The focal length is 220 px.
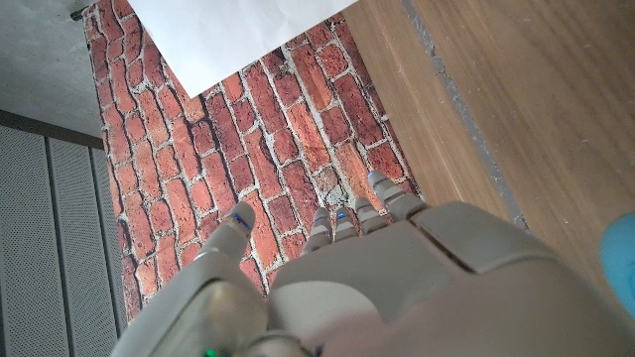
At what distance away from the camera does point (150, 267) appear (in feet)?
2.017

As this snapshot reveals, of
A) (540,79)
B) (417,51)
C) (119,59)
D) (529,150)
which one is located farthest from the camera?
(119,59)

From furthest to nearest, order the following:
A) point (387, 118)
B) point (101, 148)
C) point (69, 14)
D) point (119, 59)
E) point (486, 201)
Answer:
point (101, 148), point (69, 14), point (119, 59), point (387, 118), point (486, 201)

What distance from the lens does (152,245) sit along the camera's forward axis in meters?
0.635

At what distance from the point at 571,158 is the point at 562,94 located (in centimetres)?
4.2

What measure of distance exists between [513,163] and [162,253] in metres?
0.758

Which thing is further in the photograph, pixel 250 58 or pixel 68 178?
pixel 68 178

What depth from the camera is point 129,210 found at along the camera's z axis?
2.159 ft

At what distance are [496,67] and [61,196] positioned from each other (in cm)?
179.3

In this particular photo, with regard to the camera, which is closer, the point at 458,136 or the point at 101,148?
the point at 458,136

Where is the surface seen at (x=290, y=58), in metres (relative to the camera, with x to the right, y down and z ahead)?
(-0.061, -0.314, 0.604)

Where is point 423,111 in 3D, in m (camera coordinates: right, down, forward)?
(0.172, -0.103, 0.345)

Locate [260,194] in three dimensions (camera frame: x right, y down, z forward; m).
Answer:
(-0.137, 0.027, 0.586)

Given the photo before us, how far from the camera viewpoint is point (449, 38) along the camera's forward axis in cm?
23.2

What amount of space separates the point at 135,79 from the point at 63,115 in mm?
970

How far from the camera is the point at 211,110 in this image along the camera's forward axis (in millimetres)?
649

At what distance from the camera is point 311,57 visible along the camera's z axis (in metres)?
0.598

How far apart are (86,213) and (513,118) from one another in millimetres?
1817

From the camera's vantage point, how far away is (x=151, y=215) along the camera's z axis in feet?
2.127

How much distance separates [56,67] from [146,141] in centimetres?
77.2

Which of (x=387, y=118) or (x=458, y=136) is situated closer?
(x=458, y=136)

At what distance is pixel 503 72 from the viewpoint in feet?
0.607

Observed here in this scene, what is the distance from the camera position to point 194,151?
64.7 cm
